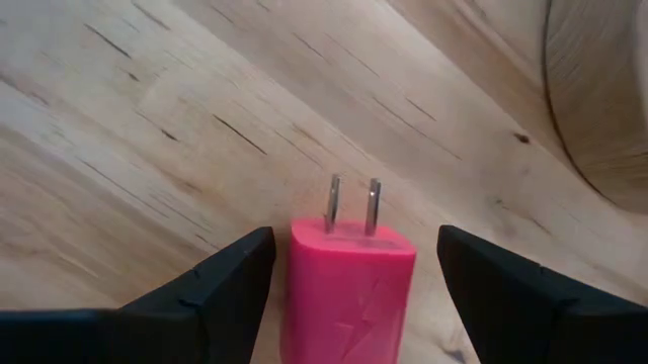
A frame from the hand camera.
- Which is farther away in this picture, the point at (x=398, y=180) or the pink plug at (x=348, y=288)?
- the point at (x=398, y=180)
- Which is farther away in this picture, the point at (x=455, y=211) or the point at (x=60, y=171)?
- the point at (x=455, y=211)
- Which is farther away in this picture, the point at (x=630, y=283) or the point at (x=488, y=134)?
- the point at (x=630, y=283)
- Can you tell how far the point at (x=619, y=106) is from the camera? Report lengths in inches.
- 3.9 in
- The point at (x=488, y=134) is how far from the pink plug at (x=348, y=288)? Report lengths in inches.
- 3.0 in
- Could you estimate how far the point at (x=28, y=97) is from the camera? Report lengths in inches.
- 3.6 in
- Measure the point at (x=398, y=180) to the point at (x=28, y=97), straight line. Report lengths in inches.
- 4.5 in
